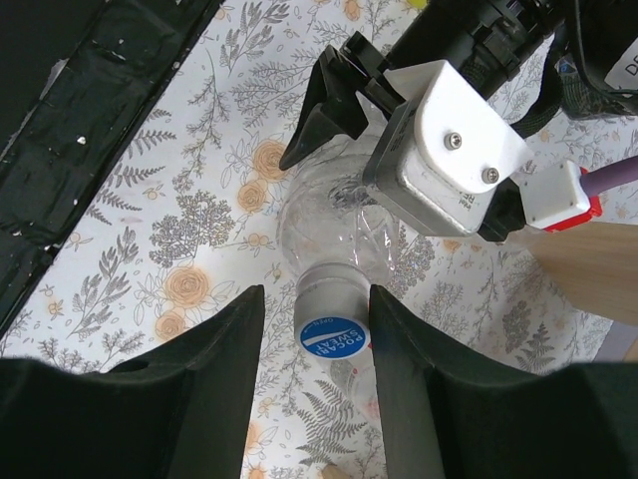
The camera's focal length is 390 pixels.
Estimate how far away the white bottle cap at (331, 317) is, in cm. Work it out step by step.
True size ≈ 3.8 cm
Opposite edges: (331, 263), (331, 358)
Size in pixels = 358 − 263 = 95 px
Distance = focal length × true size ÷ size in pixels = 390 × 3.8 ÷ 95 = 15.6 cm
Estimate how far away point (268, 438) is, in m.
0.42
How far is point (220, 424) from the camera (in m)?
0.08
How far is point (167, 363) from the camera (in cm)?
7.5
